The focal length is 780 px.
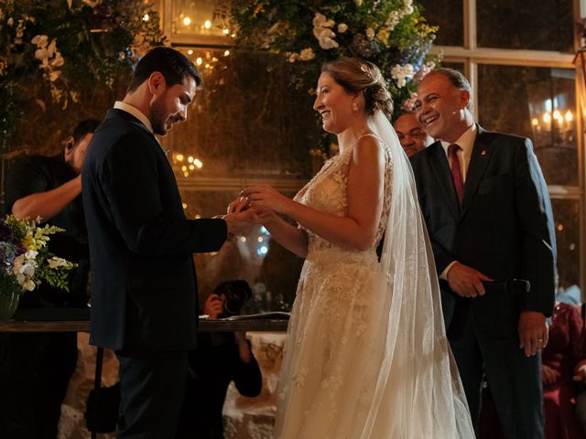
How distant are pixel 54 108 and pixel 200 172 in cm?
88

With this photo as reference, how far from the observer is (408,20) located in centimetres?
421

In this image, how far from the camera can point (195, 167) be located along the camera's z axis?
15.0 feet

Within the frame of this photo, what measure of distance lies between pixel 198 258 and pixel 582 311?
2186 mm

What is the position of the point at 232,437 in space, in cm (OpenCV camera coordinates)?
(-33, 118, 420)

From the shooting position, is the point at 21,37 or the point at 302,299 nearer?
the point at 302,299

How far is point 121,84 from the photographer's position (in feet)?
14.4

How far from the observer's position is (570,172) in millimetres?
4938

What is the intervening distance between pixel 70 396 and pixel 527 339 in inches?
96.0

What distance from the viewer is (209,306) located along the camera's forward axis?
13.0 ft

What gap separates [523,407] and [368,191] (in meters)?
1.04

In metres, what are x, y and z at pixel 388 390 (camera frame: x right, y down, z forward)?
(0.35, 0.62, 2.81)

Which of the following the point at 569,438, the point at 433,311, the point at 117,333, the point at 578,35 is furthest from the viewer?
the point at 578,35

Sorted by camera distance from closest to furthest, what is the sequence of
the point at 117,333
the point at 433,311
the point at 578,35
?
the point at 117,333
the point at 433,311
the point at 578,35

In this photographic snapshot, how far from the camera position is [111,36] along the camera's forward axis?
4043mm

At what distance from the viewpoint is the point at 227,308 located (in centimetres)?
388

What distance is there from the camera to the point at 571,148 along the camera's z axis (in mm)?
4941

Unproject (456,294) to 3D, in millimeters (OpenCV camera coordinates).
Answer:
(667, 305, 3182)

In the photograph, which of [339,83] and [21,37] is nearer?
[339,83]

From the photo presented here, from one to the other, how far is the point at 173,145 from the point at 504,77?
214 centimetres

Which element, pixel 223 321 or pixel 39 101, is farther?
pixel 39 101

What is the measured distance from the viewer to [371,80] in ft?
10.2

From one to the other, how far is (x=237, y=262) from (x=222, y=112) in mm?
878
